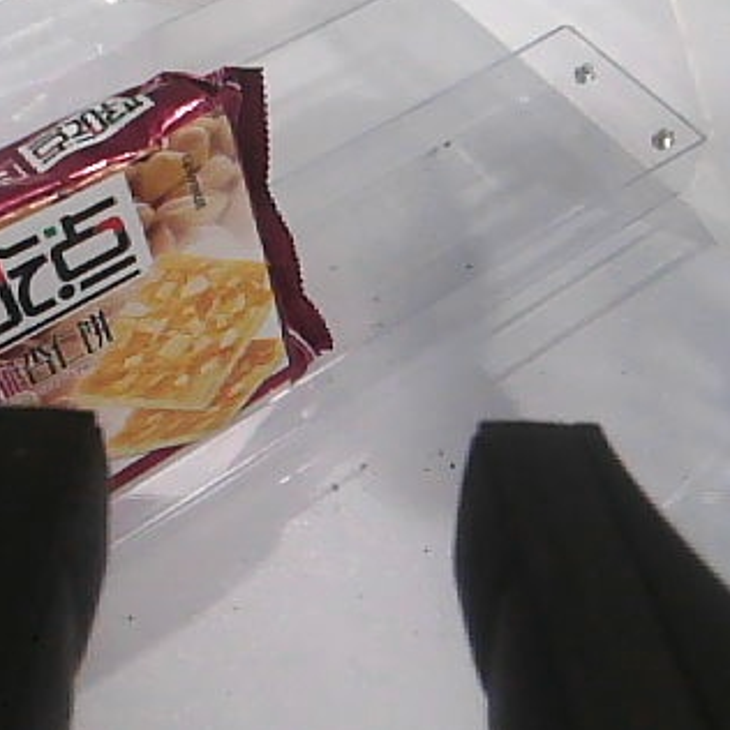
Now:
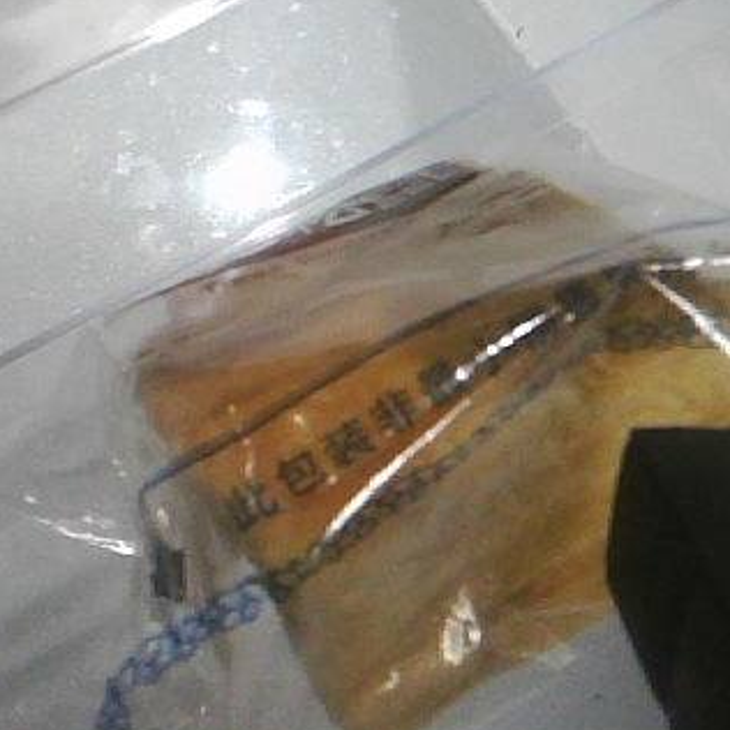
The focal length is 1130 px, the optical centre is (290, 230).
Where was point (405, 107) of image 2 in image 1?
out of view
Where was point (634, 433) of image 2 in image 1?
on the gripper
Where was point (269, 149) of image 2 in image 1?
out of view
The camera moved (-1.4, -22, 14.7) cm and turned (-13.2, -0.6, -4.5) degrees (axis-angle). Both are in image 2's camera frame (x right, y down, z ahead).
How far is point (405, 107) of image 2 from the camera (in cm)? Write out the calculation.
Same point in image 1: out of view, so can't triangulate
Depth ≈ 36.4 cm
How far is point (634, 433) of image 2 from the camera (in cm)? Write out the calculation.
Same point in image 1: it moves with the camera, so can't triangulate
Depth ≈ 10.7 cm
